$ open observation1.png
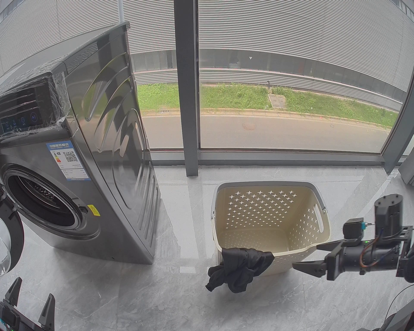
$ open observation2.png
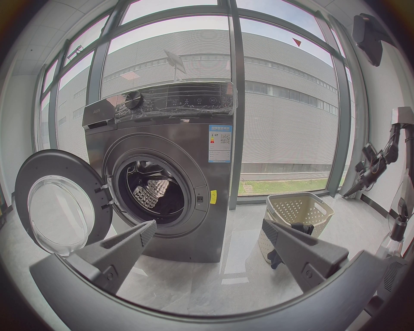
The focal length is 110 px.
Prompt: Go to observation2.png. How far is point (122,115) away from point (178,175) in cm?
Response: Approximately 26.6 cm

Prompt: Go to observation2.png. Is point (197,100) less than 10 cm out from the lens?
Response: No

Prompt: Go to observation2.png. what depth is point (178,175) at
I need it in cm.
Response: Approximately 35.5 cm

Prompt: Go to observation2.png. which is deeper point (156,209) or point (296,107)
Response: Point (296,107)

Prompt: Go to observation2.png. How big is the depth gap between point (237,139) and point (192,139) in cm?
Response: Approximately 50.0 cm

